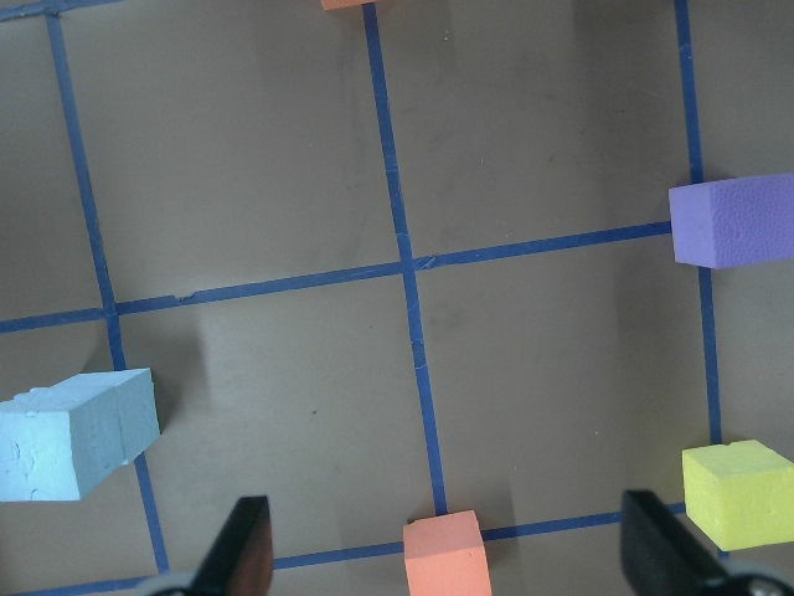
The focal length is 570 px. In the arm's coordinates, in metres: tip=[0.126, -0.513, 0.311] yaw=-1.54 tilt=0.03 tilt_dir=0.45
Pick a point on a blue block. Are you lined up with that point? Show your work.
Blue block: pixel (67, 433)
Going straight down, the gripper lands at: (420, 343)
Offset right in the image ≈ -0.227 m
Offset up in the image ≈ -0.038 m
Image right, in the arm's axes = (cos(yaw), sin(yaw)) = (cos(-1.54), sin(-1.54)) = (0.031, -1.000)
Image up, in the arm's axes = (-sin(yaw), cos(yaw)) = (1.000, 0.031)
Move = offset right * image right + offset up * image up = -0.227 * (0.031, -1.000) + (-0.038) * (1.000, 0.031) = (-0.045, 0.226) m
New position = tip + move = (0.126, -0.513) + (-0.045, 0.226) = (0.081, -0.287) m
Length of the move = sqrt((-0.045)^2 + 0.226^2) = 0.230 m
Lined up (within 0.02 m)? 0.230 >= 0.02, so no
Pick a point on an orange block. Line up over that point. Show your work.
Orange block: pixel (444, 551)
Going straight down, the gripper lands at: (420, 343)
Offset right in the image ≈ 0.015 m
Offset up in the image ≈ -0.153 m
Image right, in the arm's axes = (cos(yaw), sin(yaw)) = (cos(-1.54), sin(-1.54)) = (0.031, -1.000)
Image up, in the arm's axes = (-sin(yaw), cos(yaw)) = (1.000, 0.031)
Move = offset right * image right + offset up * image up = 0.015 * (0.031, -1.000) + (-0.153) * (1.000, 0.031) = (-0.153, -0.020) m
New position = tip + move = (0.126, -0.513) + (-0.153, -0.020) = (-0.027, -0.533) m
Length of the move = sqrt((-0.153)^2 + (-0.020)^2) = 0.154 m
Lined up to begin with (within 0.02 m)? 0.154 >= 0.02, so no
